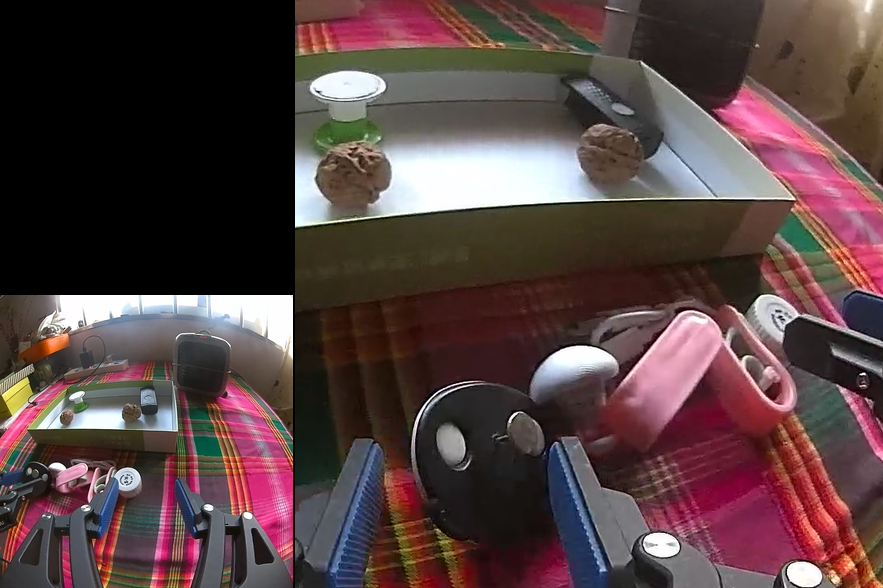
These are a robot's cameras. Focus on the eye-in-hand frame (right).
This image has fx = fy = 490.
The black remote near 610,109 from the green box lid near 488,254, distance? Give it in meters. 0.140 meters
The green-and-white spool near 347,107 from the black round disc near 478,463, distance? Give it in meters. 0.165 meters
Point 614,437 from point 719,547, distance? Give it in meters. 0.049 meters
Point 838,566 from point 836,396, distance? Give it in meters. 0.076 meters
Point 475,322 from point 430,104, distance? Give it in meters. 0.155 meters
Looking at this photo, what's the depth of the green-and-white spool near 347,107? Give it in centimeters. 18.5 centimeters
